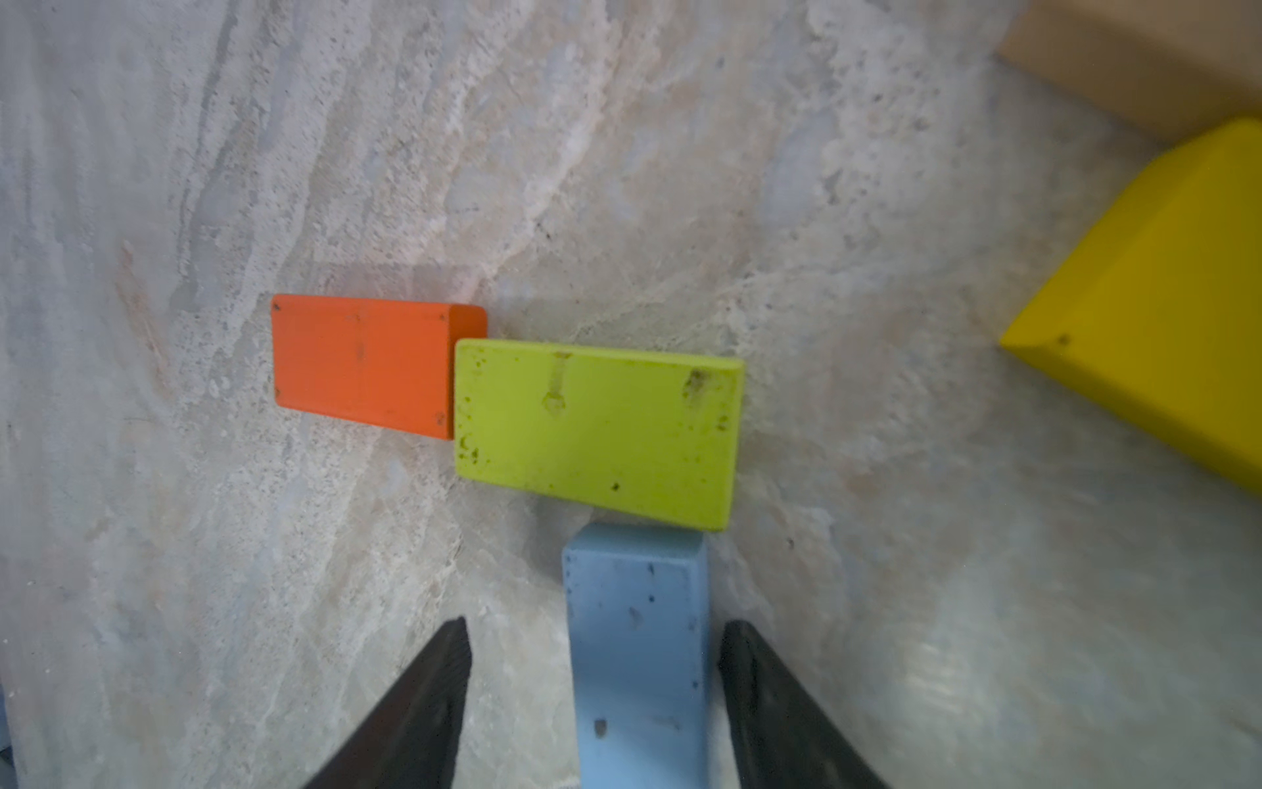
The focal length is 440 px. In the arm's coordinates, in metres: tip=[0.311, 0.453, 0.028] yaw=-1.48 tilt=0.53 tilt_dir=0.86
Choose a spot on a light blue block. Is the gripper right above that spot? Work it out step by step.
Light blue block: at (638, 649)
Spot straight below the gripper: (607, 644)
Offset right in the image: about 0.007 m
Offset up in the image: about 0.000 m
Image right, in the arm's axes = (cos(yaw), sin(yaw)) = (cos(-1.48), sin(-1.48)) = (0.091, -0.996)
Image up, in the arm's axes = (-sin(yaw), cos(yaw)) = (0.996, 0.091)
Move = offset right * image right + offset up * image up = 0.007 * (0.091, -0.996) + 0.000 * (0.996, 0.091) = (0.001, -0.007) m
New position = tip + move = (0.311, 0.453) + (0.001, -0.007) = (0.312, 0.446) m
Distance to move = sqrt(0.001^2 + (-0.007)^2) = 0.007 m
Lined up (within 0.02 m)? 0.007 < 0.02, so yes
